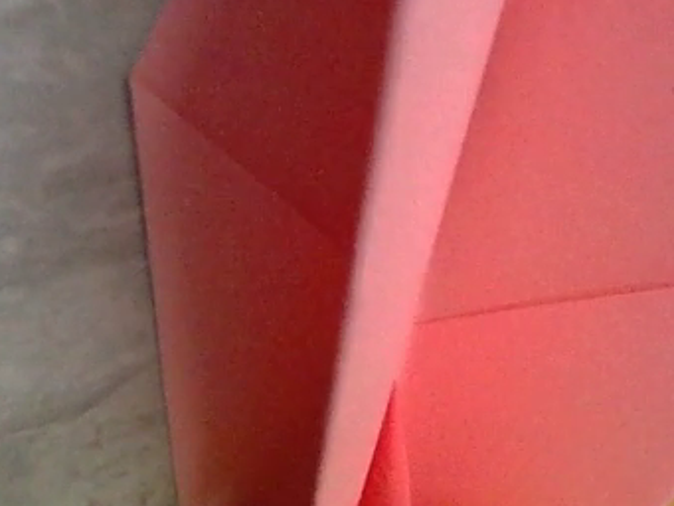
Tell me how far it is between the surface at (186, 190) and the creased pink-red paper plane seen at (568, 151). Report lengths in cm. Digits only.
3.3
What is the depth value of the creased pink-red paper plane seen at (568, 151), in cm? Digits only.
6.9
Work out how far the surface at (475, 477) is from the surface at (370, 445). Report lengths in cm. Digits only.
1.6
